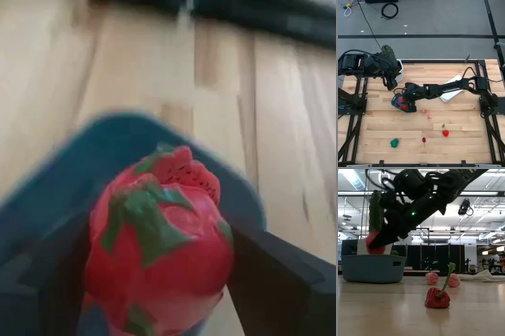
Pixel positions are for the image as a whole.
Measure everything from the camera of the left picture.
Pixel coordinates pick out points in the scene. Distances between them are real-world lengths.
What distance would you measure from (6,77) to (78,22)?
9.8 centimetres

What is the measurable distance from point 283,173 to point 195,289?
207 mm

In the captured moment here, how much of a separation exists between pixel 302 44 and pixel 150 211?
369 mm

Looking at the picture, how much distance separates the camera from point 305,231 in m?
0.235

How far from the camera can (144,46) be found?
11.53 inches

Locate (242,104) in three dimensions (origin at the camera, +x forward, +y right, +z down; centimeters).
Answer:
(28.8, 6.7, -5.7)

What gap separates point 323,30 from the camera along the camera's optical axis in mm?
365

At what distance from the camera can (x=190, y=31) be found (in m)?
0.326

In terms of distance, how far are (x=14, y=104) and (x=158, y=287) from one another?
203 mm

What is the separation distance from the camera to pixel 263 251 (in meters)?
0.078

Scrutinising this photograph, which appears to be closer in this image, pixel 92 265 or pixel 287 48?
pixel 92 265

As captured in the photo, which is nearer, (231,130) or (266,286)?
(266,286)

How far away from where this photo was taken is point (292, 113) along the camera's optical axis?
300mm

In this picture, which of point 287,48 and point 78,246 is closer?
point 78,246

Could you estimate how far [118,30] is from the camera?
0.968 feet

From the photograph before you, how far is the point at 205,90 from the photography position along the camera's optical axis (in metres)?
0.284

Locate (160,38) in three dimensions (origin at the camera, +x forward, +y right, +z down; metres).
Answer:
(0.306, -0.009, -0.130)
